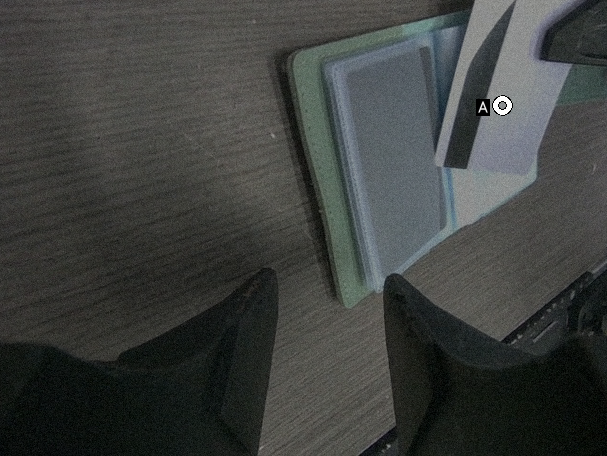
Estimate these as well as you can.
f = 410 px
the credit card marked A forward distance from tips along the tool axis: 80 millimetres
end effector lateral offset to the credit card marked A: right: 78 millimetres
